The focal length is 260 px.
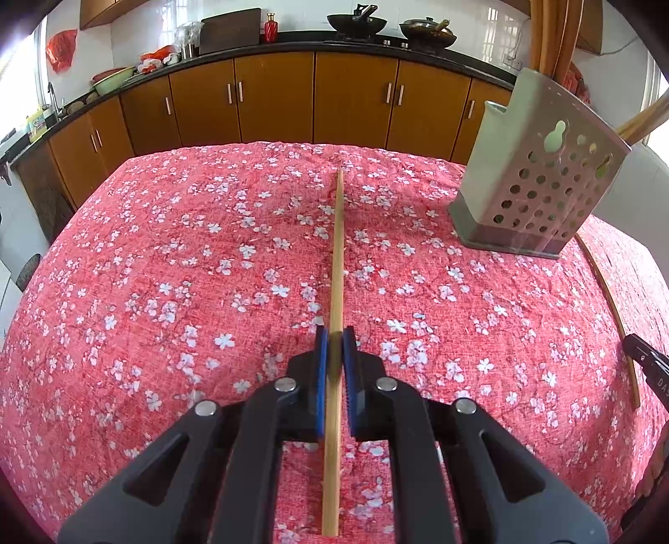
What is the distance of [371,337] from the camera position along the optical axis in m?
0.134

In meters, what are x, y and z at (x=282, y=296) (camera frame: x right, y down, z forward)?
(-0.030, 0.013, 0.147)

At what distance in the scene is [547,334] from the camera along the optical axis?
135 mm

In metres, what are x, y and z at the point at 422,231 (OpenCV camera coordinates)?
(0.070, -0.033, 0.192)

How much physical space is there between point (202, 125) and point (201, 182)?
124.8 centimetres

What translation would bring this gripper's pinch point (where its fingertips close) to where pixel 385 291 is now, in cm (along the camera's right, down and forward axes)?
(3.2, -2.4, 2.4)

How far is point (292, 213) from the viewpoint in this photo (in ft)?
0.638

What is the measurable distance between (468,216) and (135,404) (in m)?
0.259

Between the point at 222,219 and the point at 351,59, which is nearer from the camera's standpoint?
the point at 222,219

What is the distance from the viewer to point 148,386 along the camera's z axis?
0.103 meters

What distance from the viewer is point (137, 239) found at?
0.170 m

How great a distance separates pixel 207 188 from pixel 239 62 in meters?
1.142

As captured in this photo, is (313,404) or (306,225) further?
(306,225)

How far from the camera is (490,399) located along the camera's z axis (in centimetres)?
11.1

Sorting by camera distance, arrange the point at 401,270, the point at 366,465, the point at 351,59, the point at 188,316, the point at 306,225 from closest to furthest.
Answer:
1. the point at 366,465
2. the point at 188,316
3. the point at 401,270
4. the point at 306,225
5. the point at 351,59

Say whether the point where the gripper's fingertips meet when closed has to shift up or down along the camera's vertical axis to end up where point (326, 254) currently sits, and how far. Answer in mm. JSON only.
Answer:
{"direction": "up", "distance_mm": 47}

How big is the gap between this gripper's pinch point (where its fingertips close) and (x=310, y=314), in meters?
0.020

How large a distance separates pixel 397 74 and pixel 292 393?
1.304 m

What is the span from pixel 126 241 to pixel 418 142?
4.495ft

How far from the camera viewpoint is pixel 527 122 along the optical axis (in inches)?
3.88

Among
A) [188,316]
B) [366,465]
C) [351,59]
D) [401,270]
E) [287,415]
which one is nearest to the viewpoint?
[287,415]

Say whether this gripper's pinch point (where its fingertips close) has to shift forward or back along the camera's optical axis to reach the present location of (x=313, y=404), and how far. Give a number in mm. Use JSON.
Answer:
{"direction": "back", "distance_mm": 58}

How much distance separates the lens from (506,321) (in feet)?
0.468

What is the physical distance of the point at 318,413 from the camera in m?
0.070

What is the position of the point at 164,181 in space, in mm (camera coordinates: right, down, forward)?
(-186, -102, 227)

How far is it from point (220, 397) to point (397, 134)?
53.72 inches

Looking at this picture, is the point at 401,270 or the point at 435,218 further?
the point at 435,218
